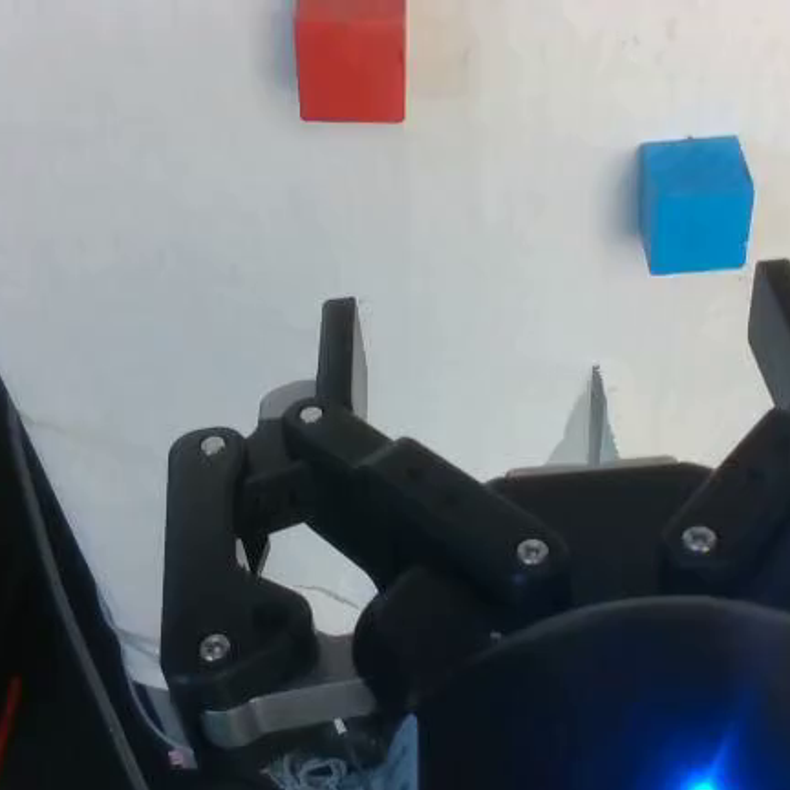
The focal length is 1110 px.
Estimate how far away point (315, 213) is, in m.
0.619
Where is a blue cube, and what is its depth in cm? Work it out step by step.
Pixel: (693, 203)
Endpoints: (691, 137), (699, 271)
Apparent size = sqrt((699 - 691)^2 + (271 - 137)^2) = 134 px
Actual size ≈ 6.9 cm
Distance = focal length * actual size / apparent size = 1110 * 6.9 / 134 = 57.2 cm
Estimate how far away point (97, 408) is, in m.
0.735
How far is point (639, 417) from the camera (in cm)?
72.6
